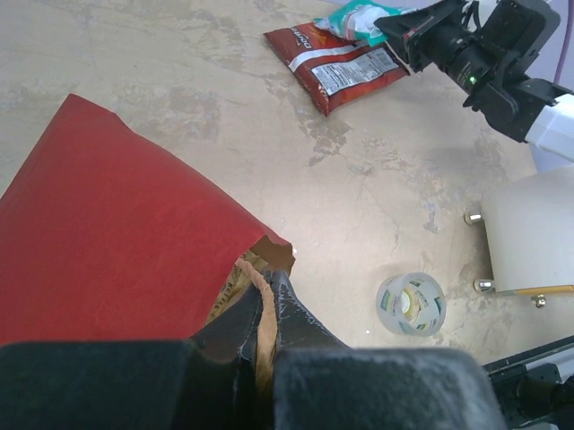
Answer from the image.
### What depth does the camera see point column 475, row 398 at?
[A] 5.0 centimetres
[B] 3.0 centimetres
[B] 3.0 centimetres

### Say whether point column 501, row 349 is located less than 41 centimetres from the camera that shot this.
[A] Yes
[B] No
[B] No

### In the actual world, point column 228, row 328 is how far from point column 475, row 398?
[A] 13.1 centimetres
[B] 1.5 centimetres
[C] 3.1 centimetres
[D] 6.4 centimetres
[D] 6.4 centimetres

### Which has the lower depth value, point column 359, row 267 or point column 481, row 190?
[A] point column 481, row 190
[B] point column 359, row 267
[B] point column 359, row 267

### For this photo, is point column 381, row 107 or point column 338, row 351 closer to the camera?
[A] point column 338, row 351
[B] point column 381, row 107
[A] point column 338, row 351

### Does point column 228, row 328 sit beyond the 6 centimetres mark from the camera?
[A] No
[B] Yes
[B] Yes

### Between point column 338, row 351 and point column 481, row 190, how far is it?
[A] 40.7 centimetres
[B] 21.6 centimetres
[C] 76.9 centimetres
[C] 76.9 centimetres

